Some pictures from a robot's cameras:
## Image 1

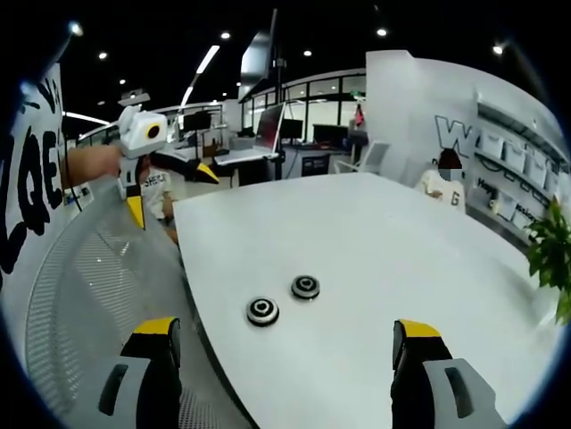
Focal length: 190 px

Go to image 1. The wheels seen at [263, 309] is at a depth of 9.0 in.
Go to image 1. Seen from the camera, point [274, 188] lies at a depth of 27.5 in.
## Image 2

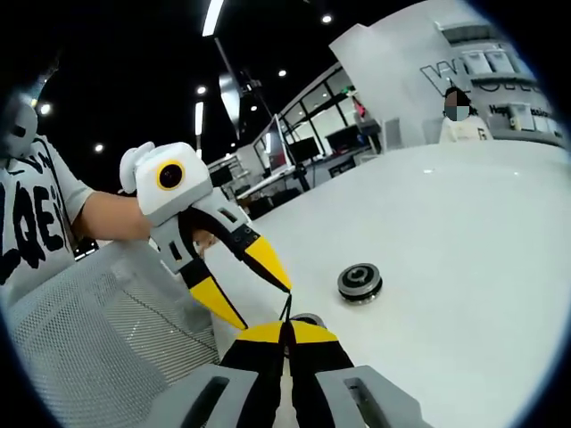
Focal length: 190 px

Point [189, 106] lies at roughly 85.4 in from the camera.
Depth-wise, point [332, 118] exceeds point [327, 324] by 117.6 in.
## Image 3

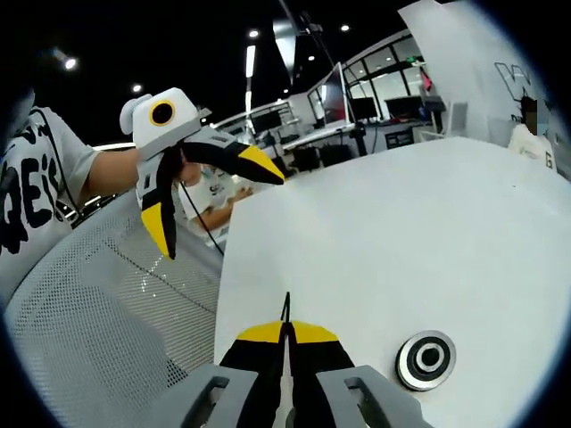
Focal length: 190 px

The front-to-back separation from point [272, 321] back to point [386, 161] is 11.7 in.
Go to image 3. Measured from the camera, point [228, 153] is 6.0 in away.
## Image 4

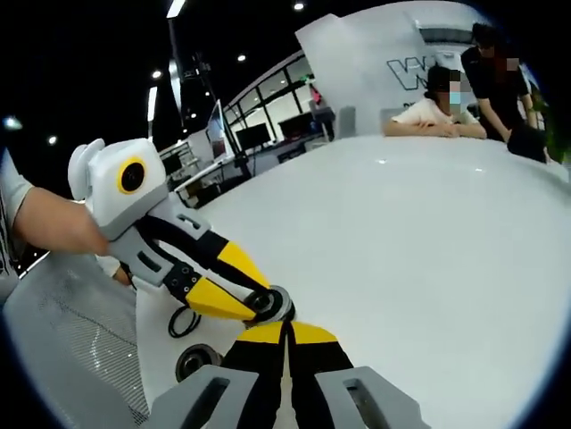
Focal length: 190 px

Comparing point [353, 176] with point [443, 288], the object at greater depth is point [353, 176].
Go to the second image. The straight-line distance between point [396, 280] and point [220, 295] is 6.3 in.
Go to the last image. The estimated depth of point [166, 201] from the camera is 4.9 in.
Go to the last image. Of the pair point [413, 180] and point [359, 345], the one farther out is point [413, 180].
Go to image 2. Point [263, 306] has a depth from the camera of 8.3 in.
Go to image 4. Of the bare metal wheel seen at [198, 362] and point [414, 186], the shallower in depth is the bare metal wheel seen at [198, 362].
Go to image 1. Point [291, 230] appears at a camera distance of 17.3 in.
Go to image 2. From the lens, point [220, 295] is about 4.9 in away.
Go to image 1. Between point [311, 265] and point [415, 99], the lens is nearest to point [311, 265].
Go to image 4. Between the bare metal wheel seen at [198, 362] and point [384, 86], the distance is 92.0 in.
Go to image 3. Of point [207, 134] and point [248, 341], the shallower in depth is point [248, 341].
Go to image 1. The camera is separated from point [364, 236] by 17.1 in.
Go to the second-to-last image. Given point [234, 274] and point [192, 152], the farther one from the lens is point [234, 274].
